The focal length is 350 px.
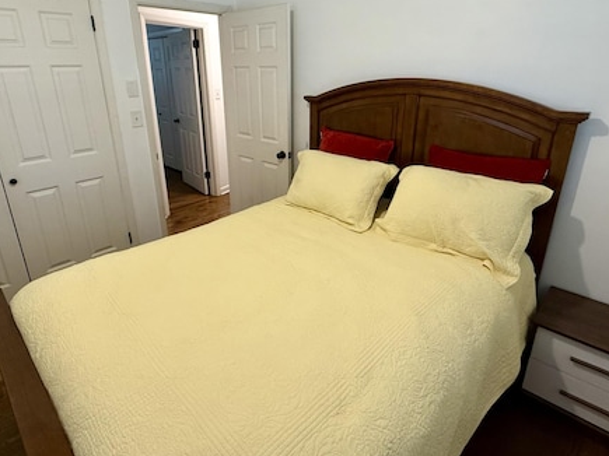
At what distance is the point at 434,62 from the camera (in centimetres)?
189

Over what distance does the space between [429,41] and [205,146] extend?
2.88 meters

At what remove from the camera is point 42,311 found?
123cm

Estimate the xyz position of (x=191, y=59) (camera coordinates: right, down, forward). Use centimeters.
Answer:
(-127, -189, 366)

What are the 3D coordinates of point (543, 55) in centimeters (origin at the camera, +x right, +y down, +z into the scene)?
(109, -80, 159)

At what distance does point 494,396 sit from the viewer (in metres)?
1.40

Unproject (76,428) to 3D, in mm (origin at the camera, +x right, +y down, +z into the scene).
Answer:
(-564, 486, 891)

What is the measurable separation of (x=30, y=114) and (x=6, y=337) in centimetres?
147

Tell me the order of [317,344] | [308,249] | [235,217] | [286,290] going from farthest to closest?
[235,217], [308,249], [286,290], [317,344]

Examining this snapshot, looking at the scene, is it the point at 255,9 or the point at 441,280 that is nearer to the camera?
the point at 441,280

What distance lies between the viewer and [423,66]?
193 cm

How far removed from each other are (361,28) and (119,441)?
7.47 ft

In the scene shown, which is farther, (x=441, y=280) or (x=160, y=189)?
(x=160, y=189)

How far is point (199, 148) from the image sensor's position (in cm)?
412

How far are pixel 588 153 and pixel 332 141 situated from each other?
1.27m

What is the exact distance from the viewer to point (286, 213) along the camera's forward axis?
81.1 inches

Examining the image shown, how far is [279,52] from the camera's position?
2.38 m

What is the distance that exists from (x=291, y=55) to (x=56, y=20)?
1.50 metres

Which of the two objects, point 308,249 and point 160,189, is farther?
point 160,189

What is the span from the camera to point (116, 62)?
2.24 metres

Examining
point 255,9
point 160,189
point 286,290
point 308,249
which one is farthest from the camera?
point 160,189

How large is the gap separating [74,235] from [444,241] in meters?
2.39

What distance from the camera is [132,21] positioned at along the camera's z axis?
2215mm
